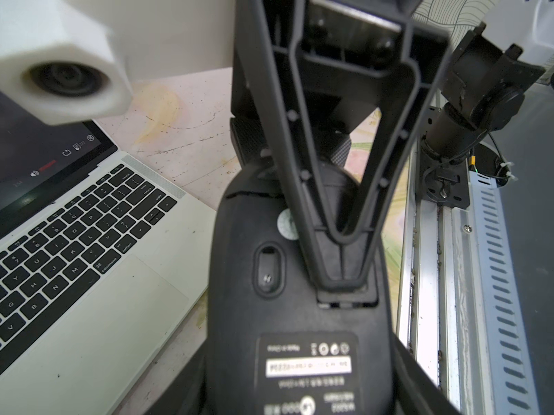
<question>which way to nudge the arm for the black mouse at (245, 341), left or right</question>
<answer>left</answer>
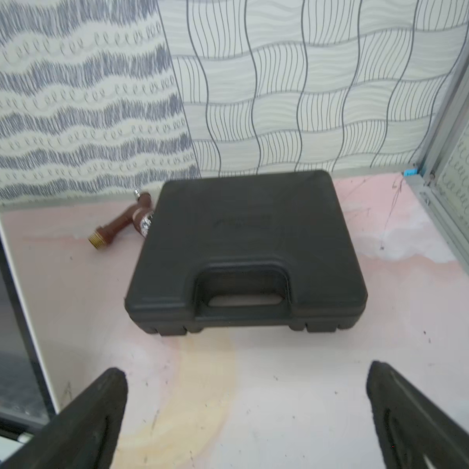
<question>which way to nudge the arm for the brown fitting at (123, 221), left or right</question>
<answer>left</answer>
